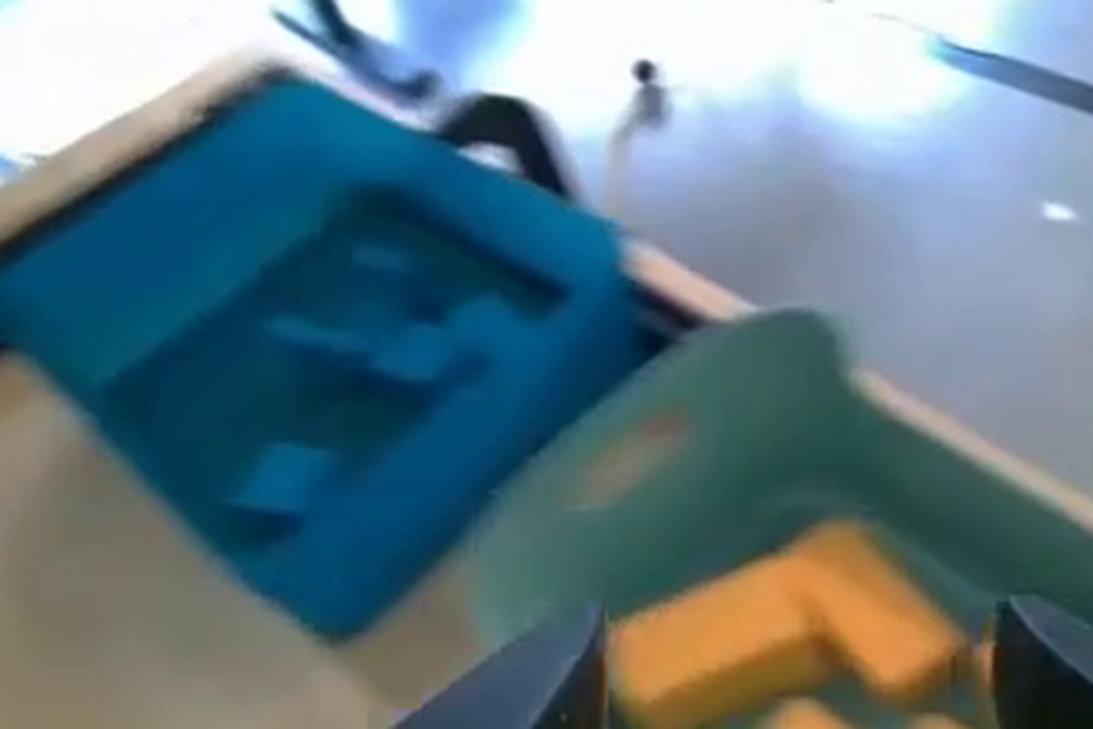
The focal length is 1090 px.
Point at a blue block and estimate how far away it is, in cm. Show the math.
Pixel: (292, 473)
Edge pixels: (259, 518), (308, 445)
Size in pixels = sqrt((308 - 259)^2 + (518 - 445)^2) = 88 px
Physical size: about 3.3 cm
Distance from the camera = focal length * physical size / size in pixels = 1090 * 3.3 / 88 = 40.9 cm
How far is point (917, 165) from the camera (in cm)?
185.9
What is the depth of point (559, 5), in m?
2.465
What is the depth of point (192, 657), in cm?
41.0
